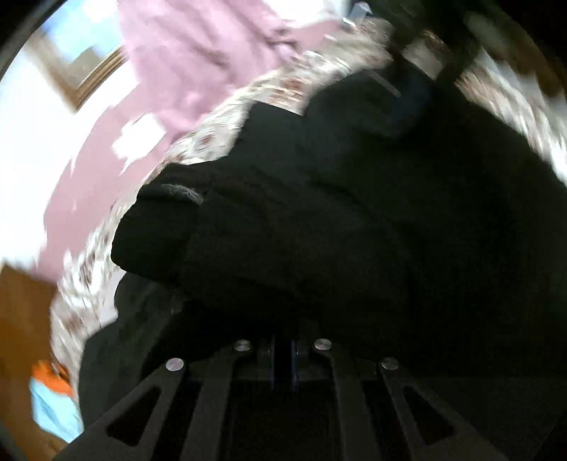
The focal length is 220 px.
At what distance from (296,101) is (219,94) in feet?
1.480

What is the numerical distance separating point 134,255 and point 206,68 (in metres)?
0.837

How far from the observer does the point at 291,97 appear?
0.462m

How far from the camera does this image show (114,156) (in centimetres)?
64.7

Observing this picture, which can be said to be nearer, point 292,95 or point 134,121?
point 292,95

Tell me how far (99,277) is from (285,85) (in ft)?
2.728

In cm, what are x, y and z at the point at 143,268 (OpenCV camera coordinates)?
(-8.1, 1.4, 11.1)

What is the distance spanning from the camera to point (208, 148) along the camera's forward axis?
0.493 m

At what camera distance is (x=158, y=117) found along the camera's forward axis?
2.120 ft

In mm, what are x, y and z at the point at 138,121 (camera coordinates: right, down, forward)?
(-559, -491, 614)

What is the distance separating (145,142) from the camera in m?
0.691

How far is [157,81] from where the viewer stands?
0.534m

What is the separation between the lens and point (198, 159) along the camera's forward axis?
49.3cm

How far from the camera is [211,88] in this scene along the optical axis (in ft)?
2.120

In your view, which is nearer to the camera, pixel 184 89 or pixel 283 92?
pixel 283 92

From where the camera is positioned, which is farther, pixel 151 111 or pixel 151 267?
pixel 151 111

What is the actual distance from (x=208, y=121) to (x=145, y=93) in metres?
0.371

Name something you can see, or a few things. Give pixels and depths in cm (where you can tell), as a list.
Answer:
- pink curtain [198,60]
- sleeve [160,227]
- coat [354,213]
- floral bedspread [284,85]: 51.2 cm
- pink wall [89,184]
